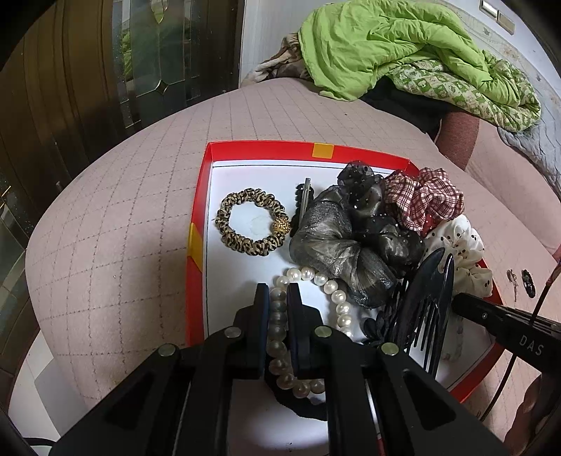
camera to the grey organza scrunchie @ (337, 246) distance pls
Give it in cm. Digits only. Answer: 12
Depth of the black hair comb @ (424, 302) from the viewer, in cm? Digits only. Answer: 10
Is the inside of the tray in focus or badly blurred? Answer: In focus
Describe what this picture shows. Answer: A red-rimmed white tray holding scrunchies, a string of pearl-like beads and black hair accessories sits on a pale padded surface, with a black gripper in front and bright green fabric behind.
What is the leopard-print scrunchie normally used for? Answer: Tying back hair
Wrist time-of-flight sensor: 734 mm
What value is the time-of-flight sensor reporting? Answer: 734 mm
